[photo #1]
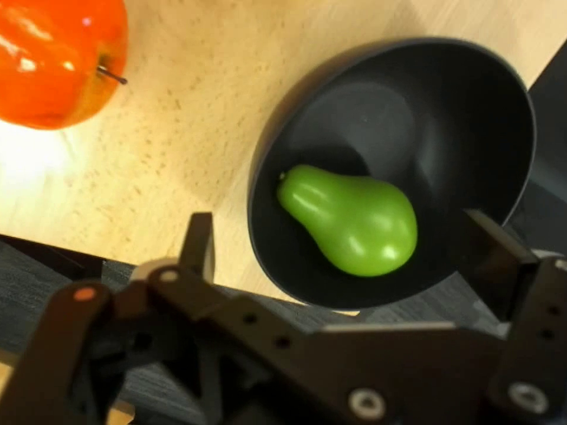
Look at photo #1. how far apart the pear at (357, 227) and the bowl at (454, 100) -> I get 10.0 centimeters.
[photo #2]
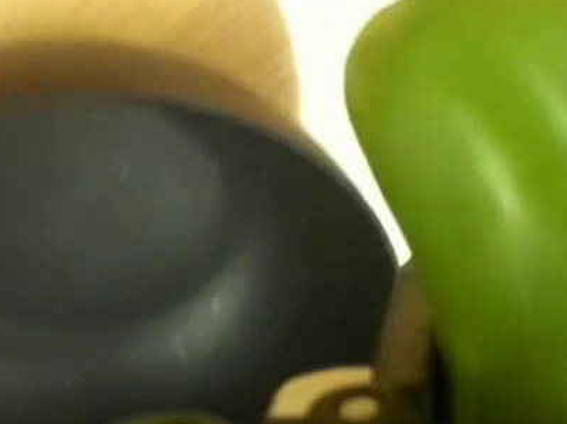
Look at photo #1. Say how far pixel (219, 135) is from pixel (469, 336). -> Somewhere around 20.5 centimeters.
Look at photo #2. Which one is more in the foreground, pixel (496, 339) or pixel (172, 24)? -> The nearer one is pixel (496, 339).
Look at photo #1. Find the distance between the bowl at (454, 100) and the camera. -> 27.1 centimeters.
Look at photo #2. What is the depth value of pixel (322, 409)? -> Estimated at 11.7 centimeters.
